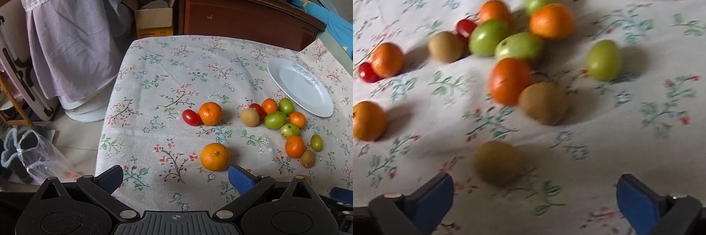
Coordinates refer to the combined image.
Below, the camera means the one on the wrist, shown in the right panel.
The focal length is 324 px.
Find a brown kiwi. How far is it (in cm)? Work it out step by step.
Location: (499, 162)
Opposite edges: (477, 149), (519, 177)
Apparent size = sqrt((519 - 477)**2 + (177 - 149)**2) = 50 px
Physical size ~ 3.0 cm
Depth = focal length * physical size / apparent size = 324 * 3.0 / 50 = 19.4 cm
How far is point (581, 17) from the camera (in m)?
0.259
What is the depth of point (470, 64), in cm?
26.1
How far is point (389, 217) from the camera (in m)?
0.077
